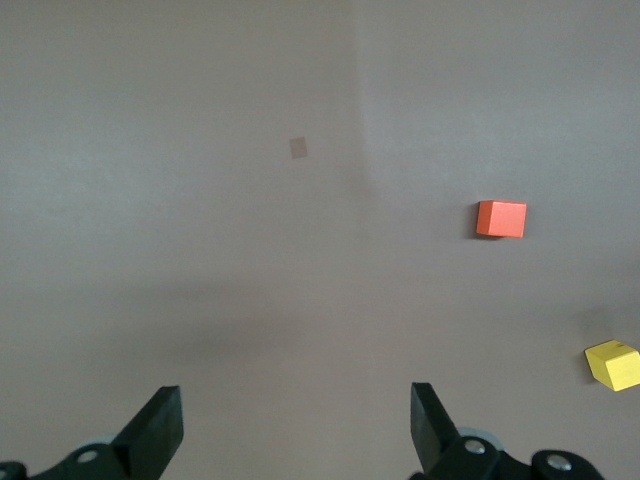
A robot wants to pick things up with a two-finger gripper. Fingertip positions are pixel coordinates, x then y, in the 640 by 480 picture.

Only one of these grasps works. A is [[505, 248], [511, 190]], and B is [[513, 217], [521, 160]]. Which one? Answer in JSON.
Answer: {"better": "A", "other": "finger_hits_object"}

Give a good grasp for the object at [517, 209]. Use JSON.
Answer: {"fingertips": [[477, 240], [514, 193]]}

